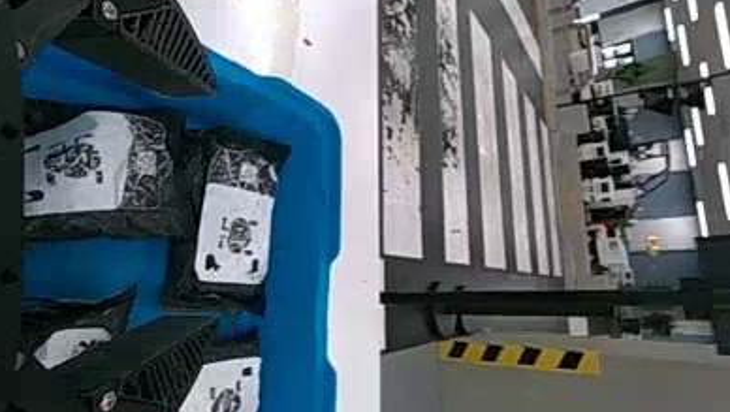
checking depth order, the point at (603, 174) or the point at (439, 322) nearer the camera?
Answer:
the point at (439, 322)
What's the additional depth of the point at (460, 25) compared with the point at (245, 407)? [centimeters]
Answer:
That's about 297 cm.
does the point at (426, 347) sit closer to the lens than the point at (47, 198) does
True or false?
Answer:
false
